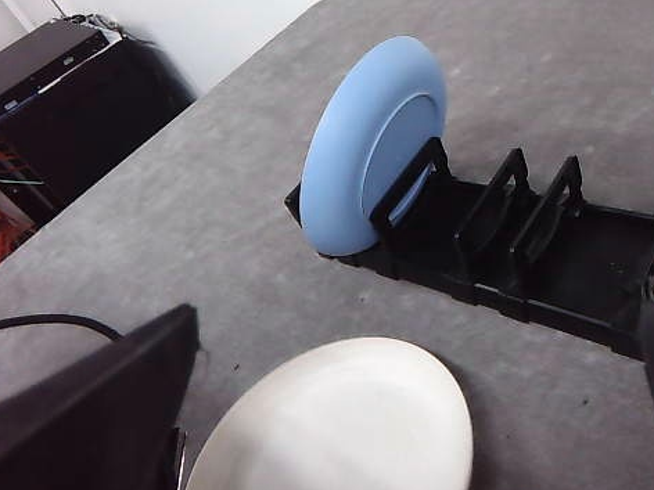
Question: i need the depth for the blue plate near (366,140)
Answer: roughly 46.8 cm

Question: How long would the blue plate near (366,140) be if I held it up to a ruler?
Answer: roughly 18.5 cm

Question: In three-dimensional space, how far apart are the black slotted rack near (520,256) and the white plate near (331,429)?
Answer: roughly 19.0 cm

